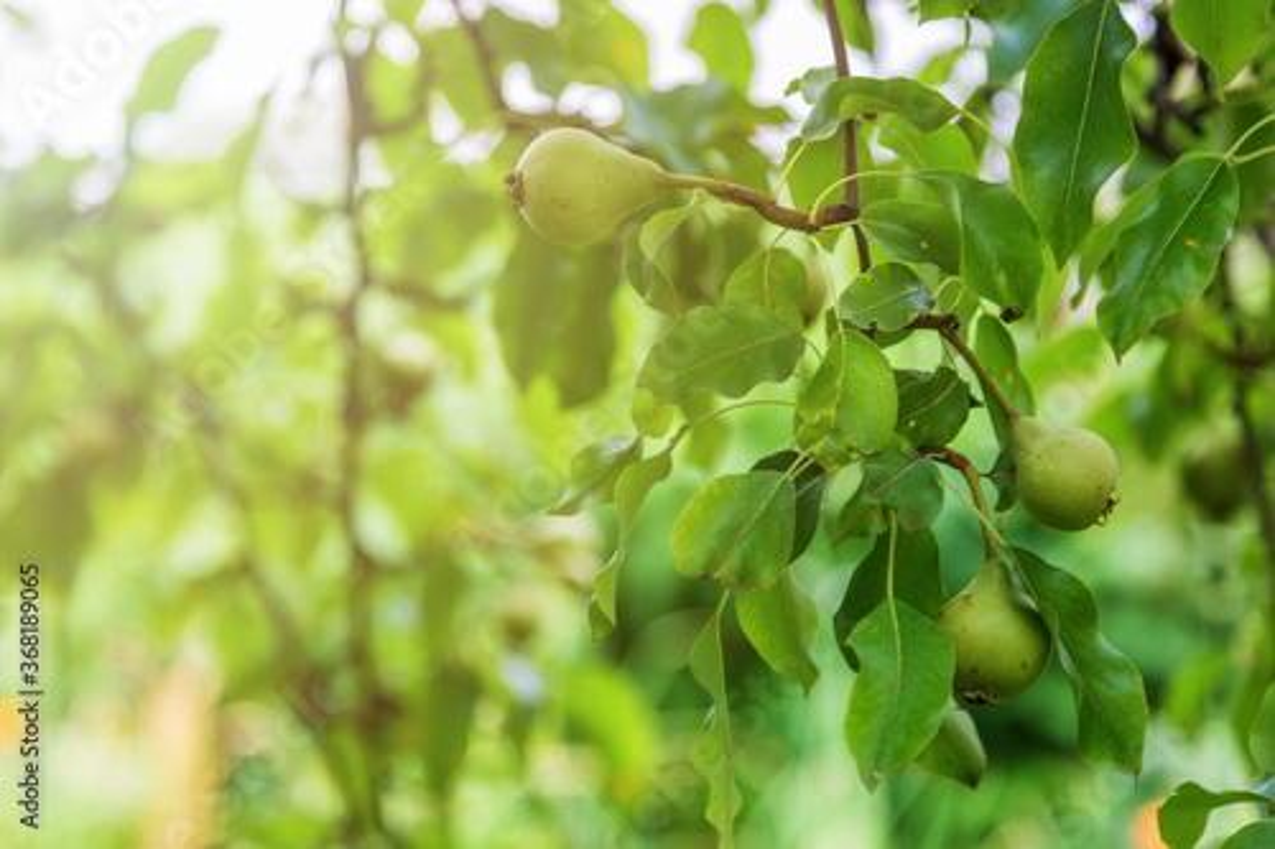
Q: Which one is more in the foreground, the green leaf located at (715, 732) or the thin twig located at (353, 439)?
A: the green leaf
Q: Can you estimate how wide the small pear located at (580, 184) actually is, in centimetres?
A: 3.4 centimetres
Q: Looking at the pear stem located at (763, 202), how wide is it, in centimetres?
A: 0.6 centimetres
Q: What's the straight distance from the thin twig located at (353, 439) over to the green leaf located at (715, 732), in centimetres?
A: 55.3 centimetres
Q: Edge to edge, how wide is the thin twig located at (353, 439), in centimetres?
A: 0.9 centimetres
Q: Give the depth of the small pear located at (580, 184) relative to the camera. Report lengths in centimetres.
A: 56.3 centimetres
